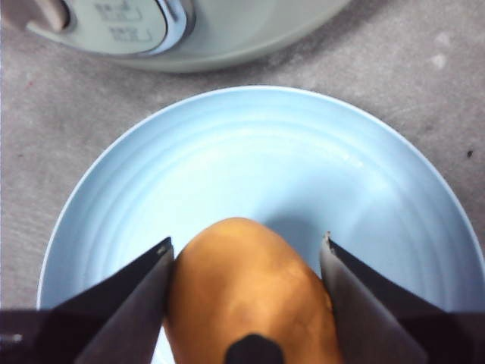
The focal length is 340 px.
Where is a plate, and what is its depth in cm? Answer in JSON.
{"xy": [250, 152], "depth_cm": 18.6}
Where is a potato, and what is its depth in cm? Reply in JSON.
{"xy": [250, 292], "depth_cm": 9.4}
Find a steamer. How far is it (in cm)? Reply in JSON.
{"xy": [227, 38], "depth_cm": 15.7}
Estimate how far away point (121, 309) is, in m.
0.085
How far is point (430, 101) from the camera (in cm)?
18.9
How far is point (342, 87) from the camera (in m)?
0.197
